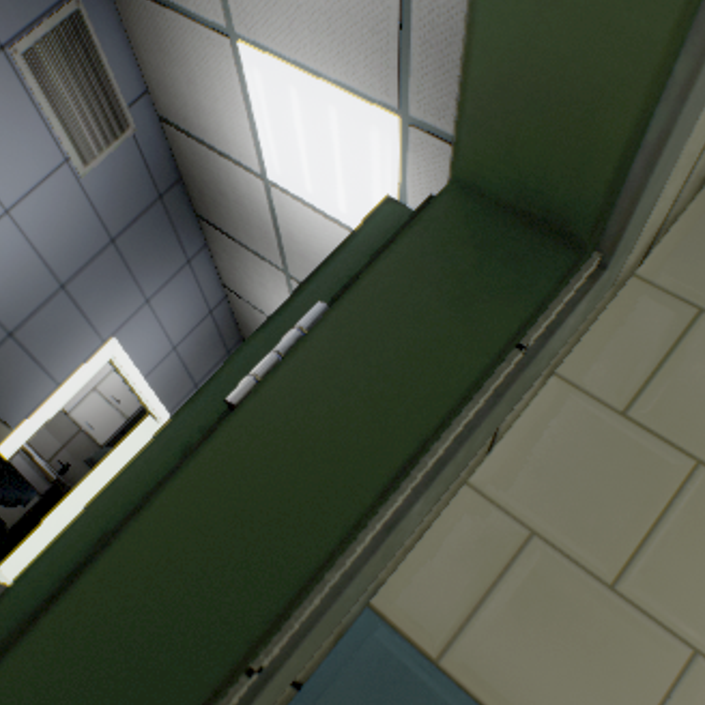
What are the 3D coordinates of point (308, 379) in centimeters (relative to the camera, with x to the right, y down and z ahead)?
(-6, 3, 83)

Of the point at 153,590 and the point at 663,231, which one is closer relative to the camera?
the point at 153,590

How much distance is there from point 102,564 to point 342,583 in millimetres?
269

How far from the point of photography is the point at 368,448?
79 centimetres

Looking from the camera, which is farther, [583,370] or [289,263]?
[289,263]

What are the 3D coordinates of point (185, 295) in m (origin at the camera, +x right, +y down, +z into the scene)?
(-1.48, -0.50, 5.87)

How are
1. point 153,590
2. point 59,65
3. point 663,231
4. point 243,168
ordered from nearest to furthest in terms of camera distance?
point 153,590
point 663,231
point 59,65
point 243,168

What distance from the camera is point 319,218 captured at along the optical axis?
4038mm

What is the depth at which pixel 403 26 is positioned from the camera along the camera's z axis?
2.56 metres

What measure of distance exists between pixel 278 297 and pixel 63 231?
178 centimetres

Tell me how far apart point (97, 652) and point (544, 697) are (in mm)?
636

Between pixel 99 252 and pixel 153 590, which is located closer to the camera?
pixel 153 590

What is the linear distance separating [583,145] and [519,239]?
0.16 m

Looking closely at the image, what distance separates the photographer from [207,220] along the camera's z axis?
5290 millimetres

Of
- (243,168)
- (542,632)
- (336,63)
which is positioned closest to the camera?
(542,632)

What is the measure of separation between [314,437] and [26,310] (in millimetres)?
4257

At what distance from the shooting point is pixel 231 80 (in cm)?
354

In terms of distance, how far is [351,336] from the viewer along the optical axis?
855 mm

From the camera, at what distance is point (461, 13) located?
2351 millimetres

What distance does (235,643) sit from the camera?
691mm

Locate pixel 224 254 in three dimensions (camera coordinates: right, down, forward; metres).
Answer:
(-1.08, -0.80, 5.57)

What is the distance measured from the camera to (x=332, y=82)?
306 centimetres

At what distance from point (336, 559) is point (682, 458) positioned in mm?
662
